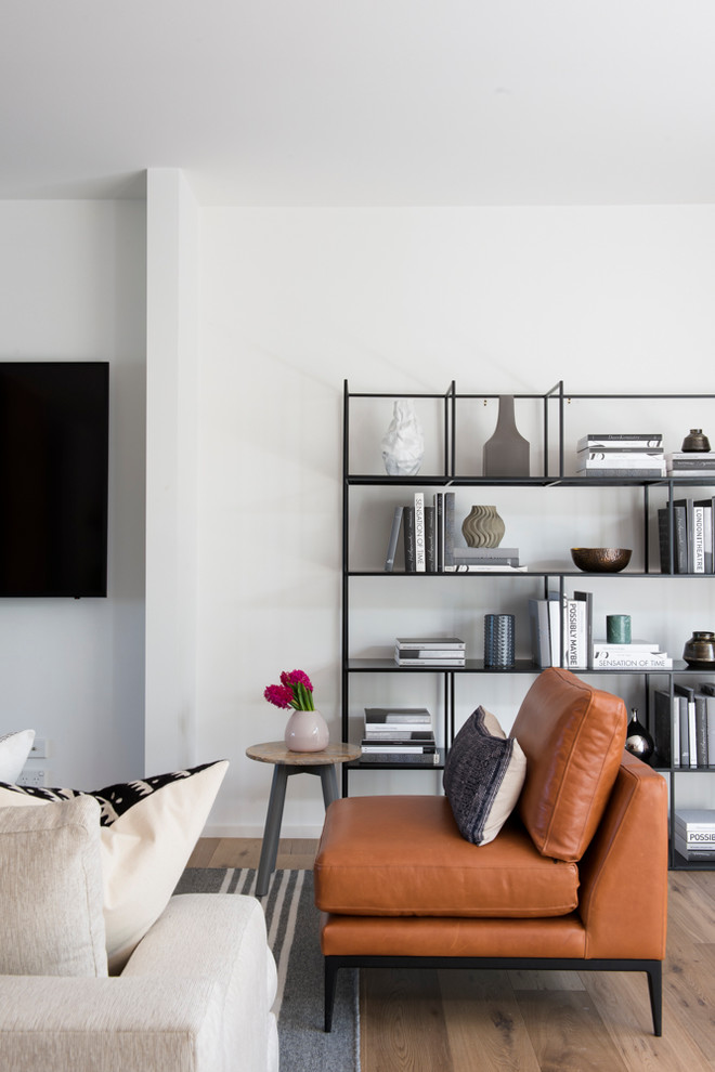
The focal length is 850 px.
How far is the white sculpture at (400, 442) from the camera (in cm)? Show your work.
Edge pixels: (403, 399), (403, 475)
Physical size ≈ 32.1 cm
Apparent size = 475 − 399 = 76 px
Distance from the camera = focal length × physical size ÷ apparent size = 850 × 32.1 ÷ 76 = 359.0 cm
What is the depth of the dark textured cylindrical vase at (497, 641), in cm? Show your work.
Edge pixels: (500, 613), (500, 669)
Physical size ≈ 23.8 cm
Apparent size = 669 − 613 = 56 px
Distance from the camera = focal length × physical size ÷ apparent size = 850 × 23.8 ÷ 56 = 361.2 cm
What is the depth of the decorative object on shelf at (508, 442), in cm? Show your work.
Edge pixels: (506, 395), (506, 478)
Physical size ≈ 36.0 cm
Apparent size = 478 − 395 = 83 px
Distance from the camera = focal length × physical size ÷ apparent size = 850 × 36.0 ÷ 83 = 368.7 cm
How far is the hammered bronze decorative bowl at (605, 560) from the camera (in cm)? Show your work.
Edge pixels: (572, 558), (631, 558)
Physical size ≈ 25.0 cm
Apparent size = 631 − 572 = 59 px
Distance from the camera = focal length × physical size ÷ apparent size = 850 × 25.0 ÷ 59 = 360.2 cm
